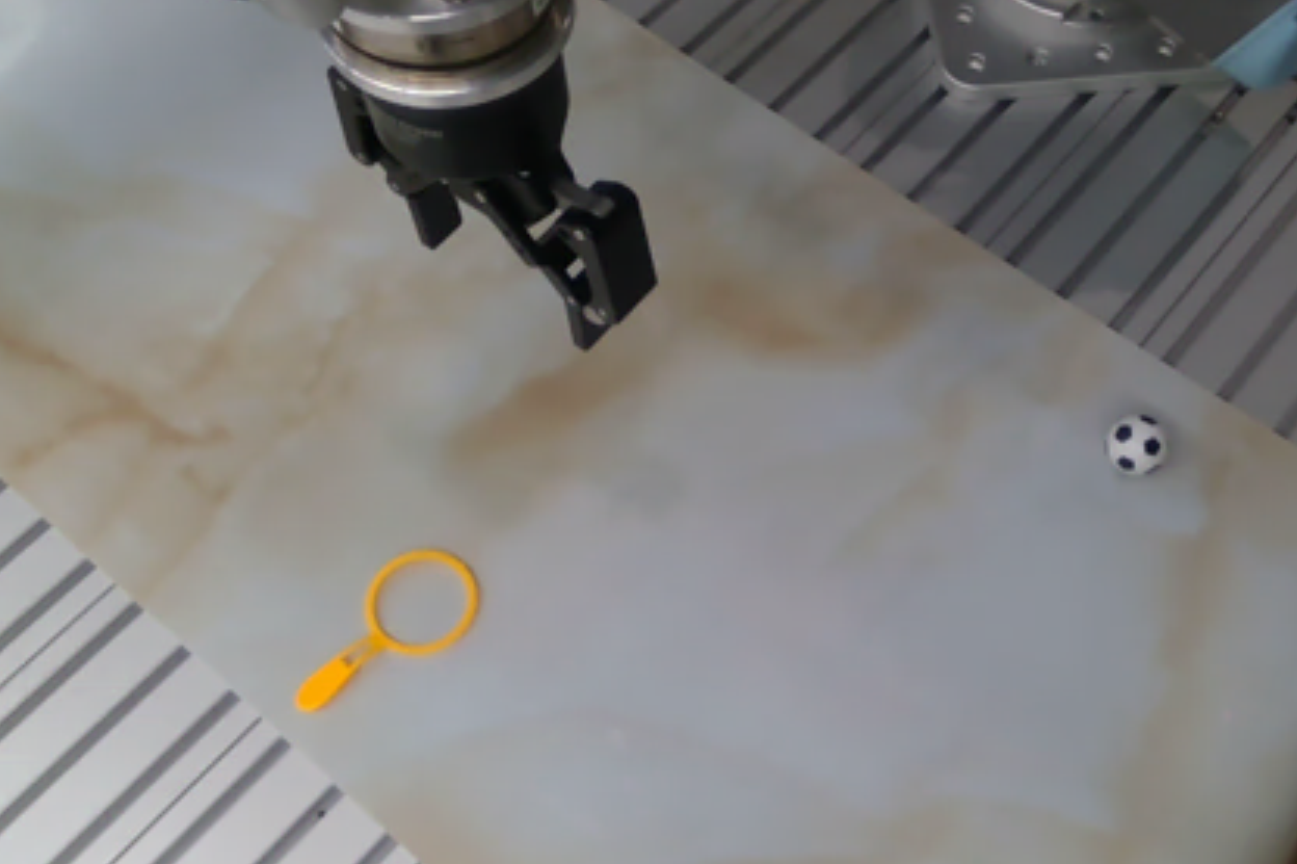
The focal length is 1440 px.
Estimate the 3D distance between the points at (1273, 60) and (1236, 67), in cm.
2.9
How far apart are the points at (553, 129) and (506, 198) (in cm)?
4.1
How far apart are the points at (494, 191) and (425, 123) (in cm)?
5.7
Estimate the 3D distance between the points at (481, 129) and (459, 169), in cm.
2.3
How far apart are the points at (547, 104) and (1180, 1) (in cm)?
52.2
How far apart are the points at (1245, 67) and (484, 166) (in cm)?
54.9
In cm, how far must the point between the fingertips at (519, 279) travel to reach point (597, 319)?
6.2
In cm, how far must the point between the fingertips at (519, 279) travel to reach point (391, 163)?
7.4
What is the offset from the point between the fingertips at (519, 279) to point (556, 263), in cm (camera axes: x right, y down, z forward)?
2.8, 0.0, -7.0
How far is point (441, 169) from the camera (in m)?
0.53
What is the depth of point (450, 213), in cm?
65.4
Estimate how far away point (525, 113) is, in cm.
51.7
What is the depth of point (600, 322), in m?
0.61
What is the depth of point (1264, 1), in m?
0.86
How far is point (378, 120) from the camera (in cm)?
52.3
